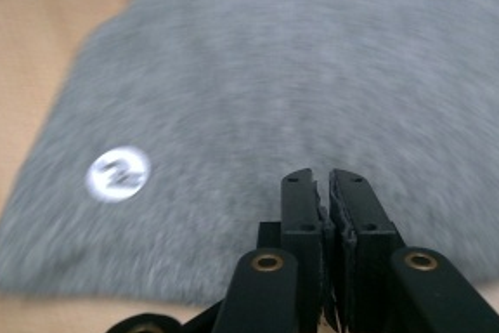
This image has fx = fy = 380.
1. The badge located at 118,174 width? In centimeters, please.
2.0cm
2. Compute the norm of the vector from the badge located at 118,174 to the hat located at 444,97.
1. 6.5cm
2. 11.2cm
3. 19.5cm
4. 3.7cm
2.
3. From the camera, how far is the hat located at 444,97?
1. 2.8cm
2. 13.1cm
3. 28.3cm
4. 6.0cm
2.
